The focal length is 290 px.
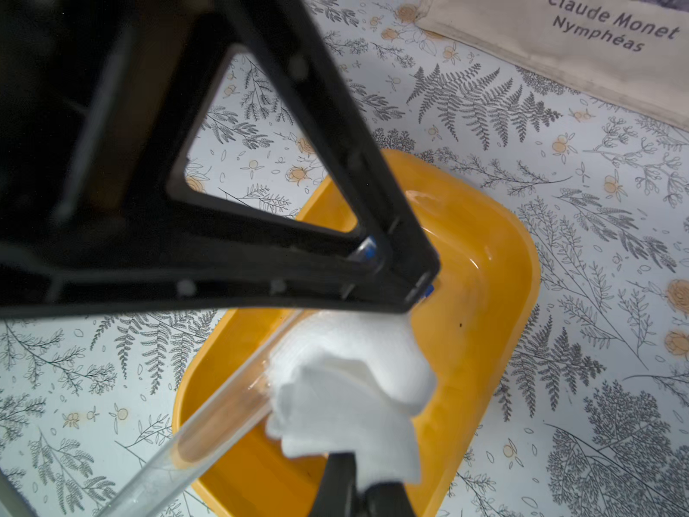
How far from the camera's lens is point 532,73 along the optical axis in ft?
1.008

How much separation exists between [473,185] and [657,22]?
0.641ft

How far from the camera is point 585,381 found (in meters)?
0.221

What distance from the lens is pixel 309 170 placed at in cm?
29.7

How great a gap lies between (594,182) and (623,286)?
9.4 cm

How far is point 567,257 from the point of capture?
9.81 inches

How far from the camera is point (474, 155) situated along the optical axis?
11.25 inches

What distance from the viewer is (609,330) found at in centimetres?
22.9

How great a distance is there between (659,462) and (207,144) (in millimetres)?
469

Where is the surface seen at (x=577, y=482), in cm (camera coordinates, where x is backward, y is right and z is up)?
(-20.3, 17.0, -15.3)

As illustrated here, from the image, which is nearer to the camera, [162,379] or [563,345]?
[563,345]

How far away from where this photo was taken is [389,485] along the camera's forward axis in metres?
0.065

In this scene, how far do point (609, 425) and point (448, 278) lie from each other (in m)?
0.155

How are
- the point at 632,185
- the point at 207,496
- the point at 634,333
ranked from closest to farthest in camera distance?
1. the point at 207,496
2. the point at 634,333
3. the point at 632,185

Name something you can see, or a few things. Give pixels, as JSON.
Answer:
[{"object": "small white folded cloth", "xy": [351, 376]}]

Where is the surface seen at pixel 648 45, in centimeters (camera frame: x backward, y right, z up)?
(-25.5, 28.0, 18.3)

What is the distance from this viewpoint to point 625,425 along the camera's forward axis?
0.688 feet

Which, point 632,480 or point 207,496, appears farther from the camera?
point 632,480
